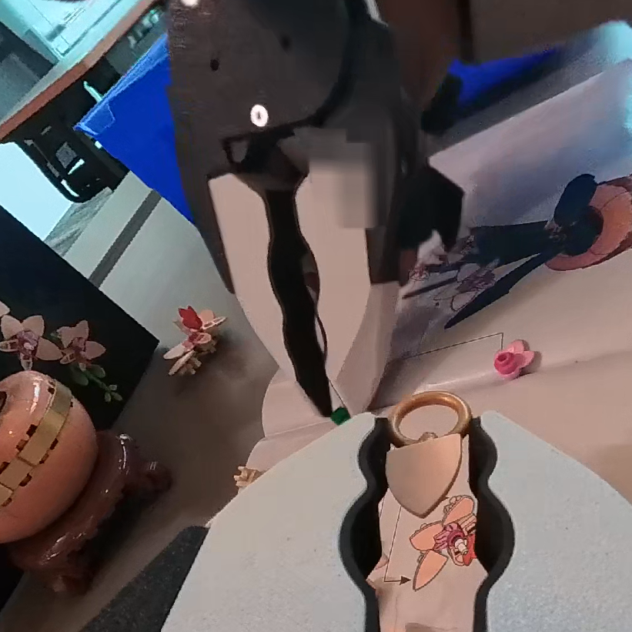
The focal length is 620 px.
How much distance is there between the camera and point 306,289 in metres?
0.249

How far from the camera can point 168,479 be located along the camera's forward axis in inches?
12.06

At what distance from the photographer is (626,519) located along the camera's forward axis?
0.272 ft

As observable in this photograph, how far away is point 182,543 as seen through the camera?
0.299ft

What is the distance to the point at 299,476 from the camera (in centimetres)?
10.4

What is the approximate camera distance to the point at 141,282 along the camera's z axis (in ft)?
1.891
